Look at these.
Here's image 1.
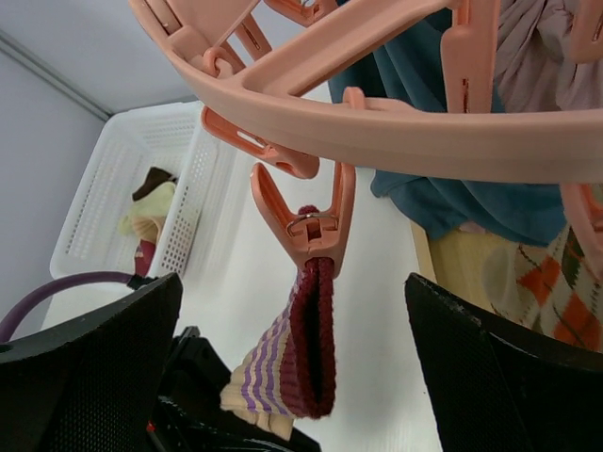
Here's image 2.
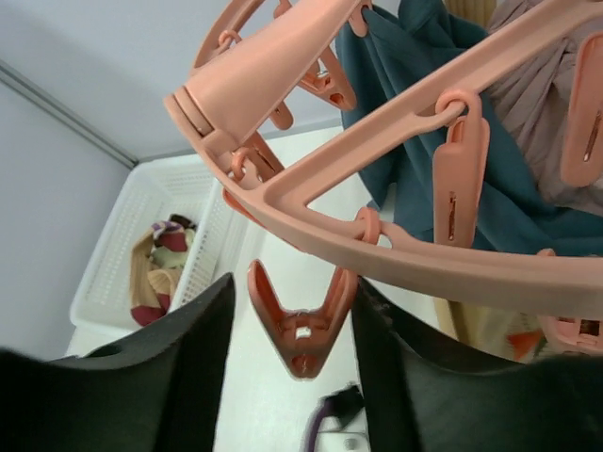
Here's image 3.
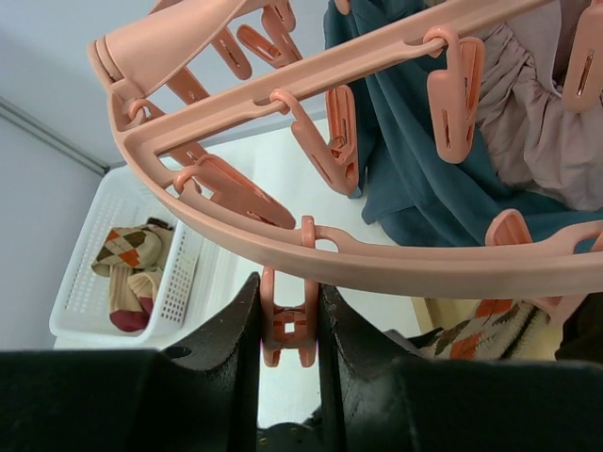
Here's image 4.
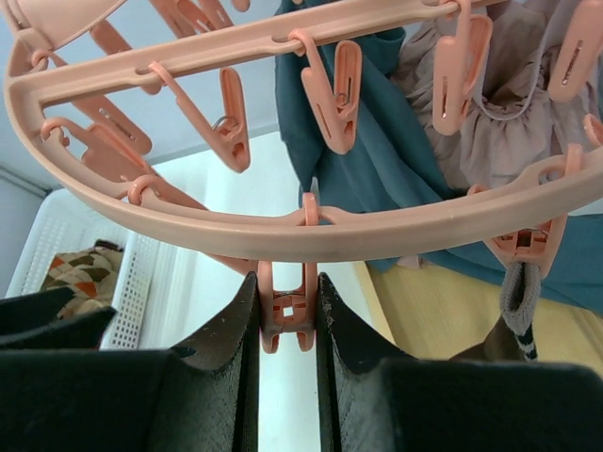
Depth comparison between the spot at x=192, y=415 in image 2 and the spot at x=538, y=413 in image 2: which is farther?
spot at x=192, y=415 in image 2
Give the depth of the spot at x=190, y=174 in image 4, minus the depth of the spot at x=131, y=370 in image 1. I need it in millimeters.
669
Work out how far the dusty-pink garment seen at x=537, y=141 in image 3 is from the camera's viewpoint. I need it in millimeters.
347
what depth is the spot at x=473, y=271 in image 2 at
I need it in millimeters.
76
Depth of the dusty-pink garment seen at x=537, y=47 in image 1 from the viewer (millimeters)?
322
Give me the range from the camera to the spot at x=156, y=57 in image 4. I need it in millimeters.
133
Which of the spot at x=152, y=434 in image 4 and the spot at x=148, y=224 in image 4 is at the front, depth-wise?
spot at x=152, y=434 in image 4
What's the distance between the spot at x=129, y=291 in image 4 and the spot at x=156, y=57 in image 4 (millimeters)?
543
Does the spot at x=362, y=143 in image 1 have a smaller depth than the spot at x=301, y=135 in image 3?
Yes
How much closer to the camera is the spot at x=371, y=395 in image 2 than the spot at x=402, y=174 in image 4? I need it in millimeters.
301
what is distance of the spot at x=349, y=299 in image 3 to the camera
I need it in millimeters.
559
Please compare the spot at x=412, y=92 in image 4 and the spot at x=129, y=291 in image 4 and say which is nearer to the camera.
spot at x=412, y=92 in image 4
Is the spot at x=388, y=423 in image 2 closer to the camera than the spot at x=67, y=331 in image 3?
Yes
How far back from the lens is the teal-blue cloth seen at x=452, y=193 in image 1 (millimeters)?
429
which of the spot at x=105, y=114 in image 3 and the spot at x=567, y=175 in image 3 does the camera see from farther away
spot at x=105, y=114 in image 3
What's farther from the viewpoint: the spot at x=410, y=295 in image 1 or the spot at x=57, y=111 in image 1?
spot at x=57, y=111 in image 1
